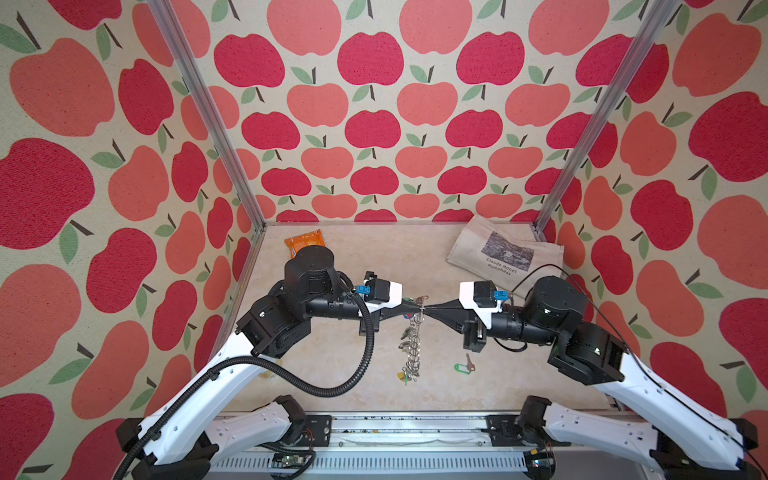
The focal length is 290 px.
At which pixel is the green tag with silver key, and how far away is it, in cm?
(467, 369), 85.0 cm
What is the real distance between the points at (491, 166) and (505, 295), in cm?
81.2
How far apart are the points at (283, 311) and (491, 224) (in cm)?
96.8
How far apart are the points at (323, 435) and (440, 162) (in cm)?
93.5
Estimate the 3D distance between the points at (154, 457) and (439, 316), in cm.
43.8
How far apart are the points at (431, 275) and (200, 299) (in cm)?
76.0
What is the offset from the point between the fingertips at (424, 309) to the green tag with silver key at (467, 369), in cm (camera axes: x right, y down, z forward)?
17.1, 24.0, 33.6
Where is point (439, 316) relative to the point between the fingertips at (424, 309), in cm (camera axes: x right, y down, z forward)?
2.6, 1.2, -0.1
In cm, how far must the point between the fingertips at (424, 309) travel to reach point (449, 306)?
4.7
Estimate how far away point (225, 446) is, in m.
0.485
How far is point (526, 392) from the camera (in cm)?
81.9
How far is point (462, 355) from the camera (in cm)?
88.2
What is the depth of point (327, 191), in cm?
117.1
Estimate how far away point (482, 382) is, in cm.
83.3
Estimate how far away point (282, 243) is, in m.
1.171
